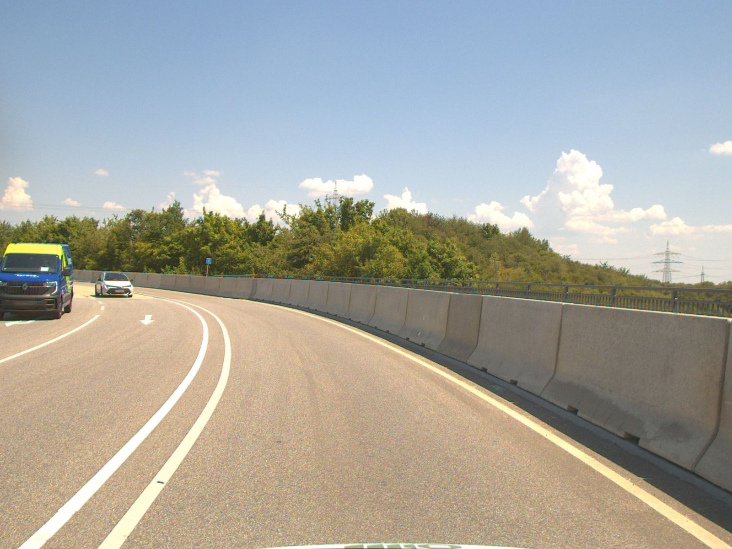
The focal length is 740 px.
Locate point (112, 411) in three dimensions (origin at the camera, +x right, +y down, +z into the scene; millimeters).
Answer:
(-2829, 1460, 8251)

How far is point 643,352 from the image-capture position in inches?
274

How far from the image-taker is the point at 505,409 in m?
8.41

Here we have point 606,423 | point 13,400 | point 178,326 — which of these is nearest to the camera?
point 606,423

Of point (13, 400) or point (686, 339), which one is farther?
point (13, 400)

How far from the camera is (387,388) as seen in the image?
10.1 m

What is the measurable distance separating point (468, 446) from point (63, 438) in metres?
3.71

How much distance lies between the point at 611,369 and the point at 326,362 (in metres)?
6.27

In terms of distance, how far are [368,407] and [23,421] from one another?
12.2 ft

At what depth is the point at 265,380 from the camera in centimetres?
1057

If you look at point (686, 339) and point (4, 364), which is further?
point (4, 364)

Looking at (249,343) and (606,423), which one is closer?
(606,423)

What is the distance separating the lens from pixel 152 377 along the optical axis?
11.0 metres

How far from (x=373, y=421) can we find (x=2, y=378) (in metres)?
6.32

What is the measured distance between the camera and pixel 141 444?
6642 mm

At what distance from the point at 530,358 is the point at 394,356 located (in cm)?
431

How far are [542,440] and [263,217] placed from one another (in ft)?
202

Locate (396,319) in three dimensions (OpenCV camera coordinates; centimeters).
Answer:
(79, 111, 1897)

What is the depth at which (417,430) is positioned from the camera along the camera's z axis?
726cm

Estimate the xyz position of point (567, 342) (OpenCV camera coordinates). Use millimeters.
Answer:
(2411, 783, 8870)

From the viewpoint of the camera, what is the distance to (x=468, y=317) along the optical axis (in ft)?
44.0

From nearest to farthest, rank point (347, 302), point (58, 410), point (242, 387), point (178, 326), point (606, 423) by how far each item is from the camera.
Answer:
point (606, 423)
point (58, 410)
point (242, 387)
point (178, 326)
point (347, 302)

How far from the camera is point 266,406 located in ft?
28.3
